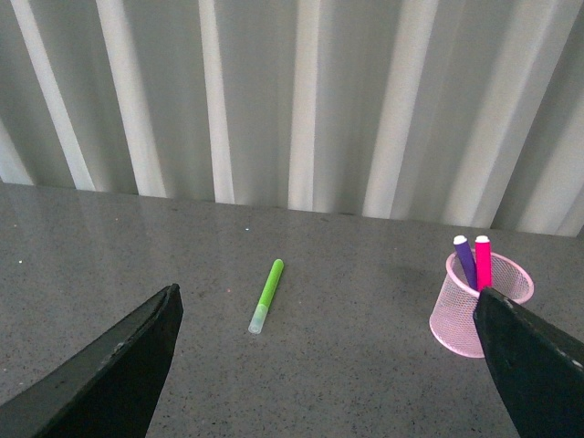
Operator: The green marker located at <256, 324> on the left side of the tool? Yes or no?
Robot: yes
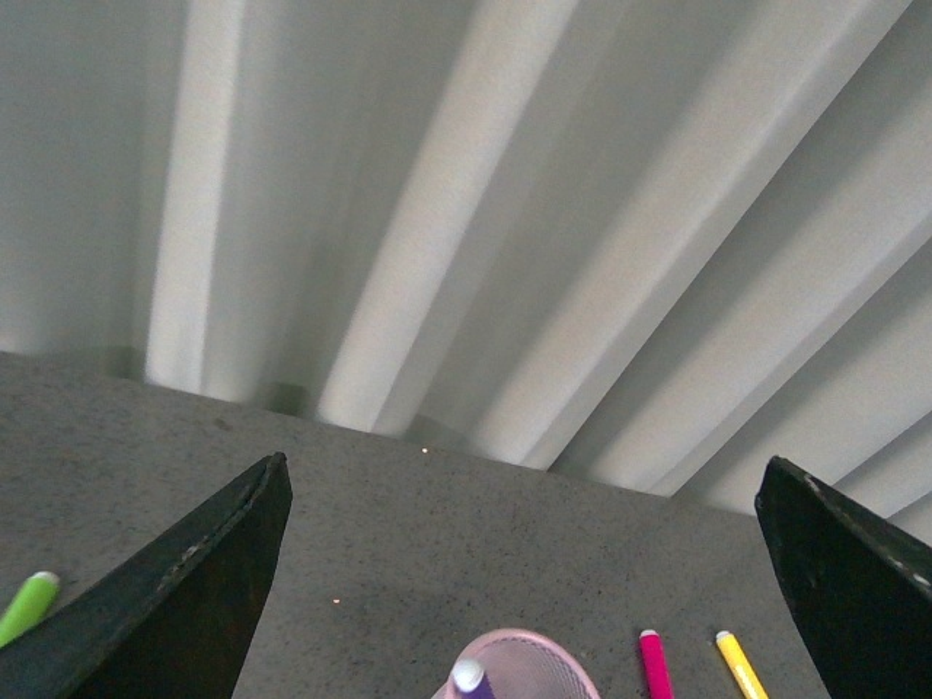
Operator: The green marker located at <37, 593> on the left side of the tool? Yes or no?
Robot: yes
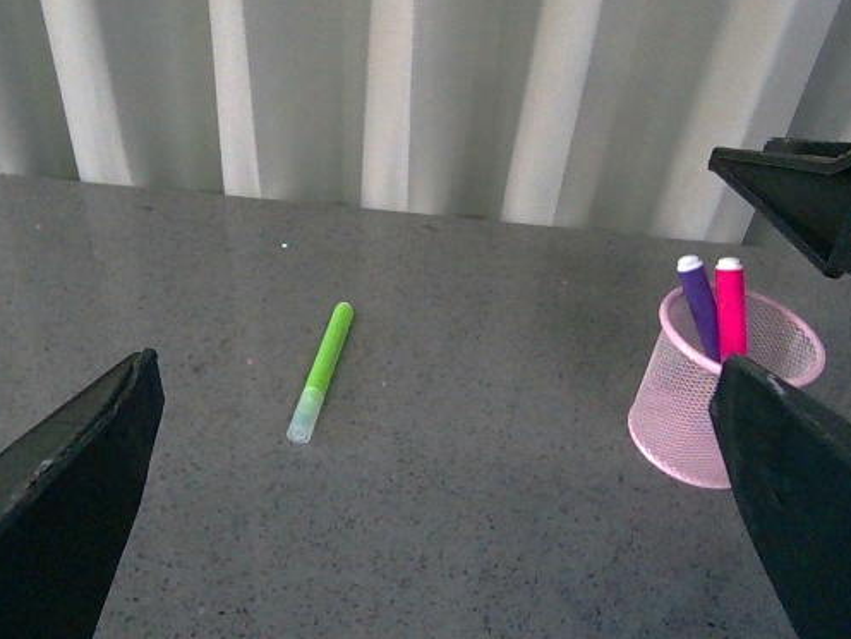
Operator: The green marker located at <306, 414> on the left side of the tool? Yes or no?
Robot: yes
